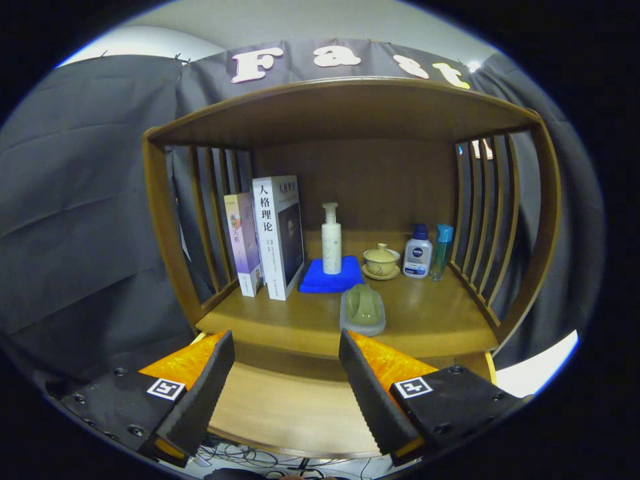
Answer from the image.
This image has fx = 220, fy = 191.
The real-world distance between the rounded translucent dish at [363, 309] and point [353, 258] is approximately 267mm.
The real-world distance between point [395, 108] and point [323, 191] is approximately 325mm.
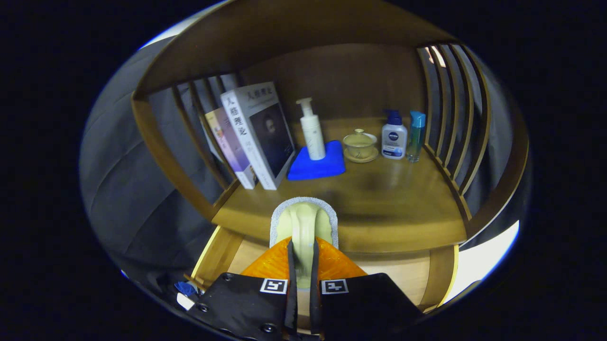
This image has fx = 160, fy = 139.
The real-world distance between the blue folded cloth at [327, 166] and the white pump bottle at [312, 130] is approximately 104mm.
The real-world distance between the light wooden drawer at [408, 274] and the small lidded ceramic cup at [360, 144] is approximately 354mm.
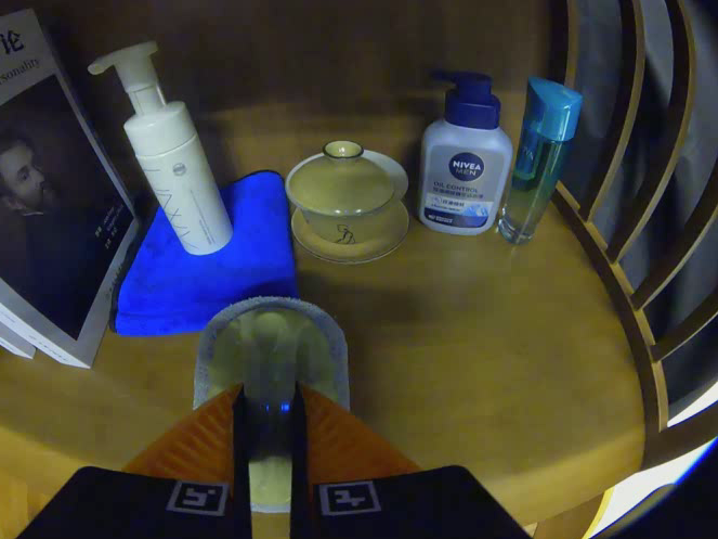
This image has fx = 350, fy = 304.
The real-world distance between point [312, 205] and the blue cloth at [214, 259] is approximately 86mm.
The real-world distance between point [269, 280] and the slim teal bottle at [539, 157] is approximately 196mm.
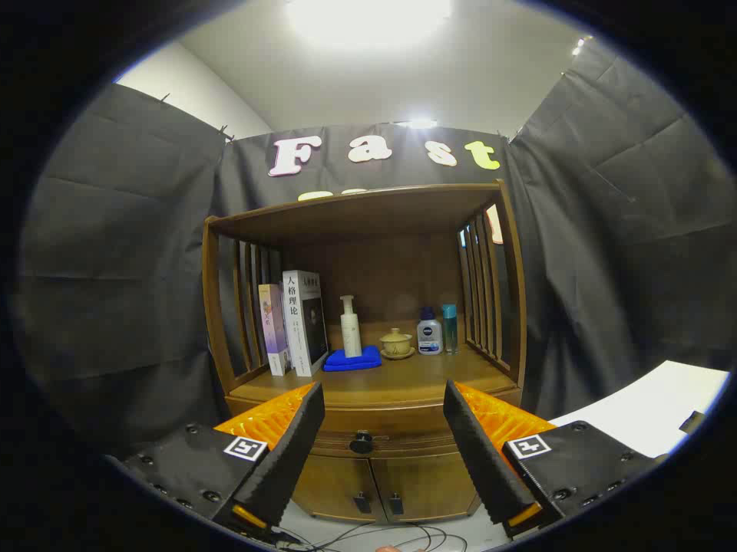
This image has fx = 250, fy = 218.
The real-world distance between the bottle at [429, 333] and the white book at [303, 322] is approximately 302mm.
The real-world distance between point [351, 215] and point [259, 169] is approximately 1063mm.
